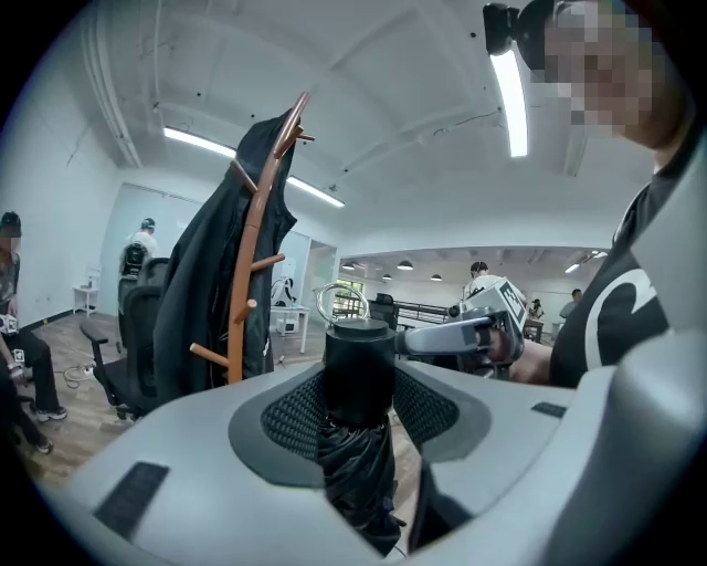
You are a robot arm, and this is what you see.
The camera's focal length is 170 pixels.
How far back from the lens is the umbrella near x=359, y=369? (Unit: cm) About 7.9 centimeters from the camera.
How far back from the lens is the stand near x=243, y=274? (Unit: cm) About 31.7 centimeters from the camera.
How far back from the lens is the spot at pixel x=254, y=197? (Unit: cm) About 31.9 centimeters from the camera.
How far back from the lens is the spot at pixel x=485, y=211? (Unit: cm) About 250.9 centimeters from the camera.
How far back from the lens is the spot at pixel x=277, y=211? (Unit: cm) About 43.4 centimeters from the camera.
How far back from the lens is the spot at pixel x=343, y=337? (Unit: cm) About 8.2 centimeters from the camera.
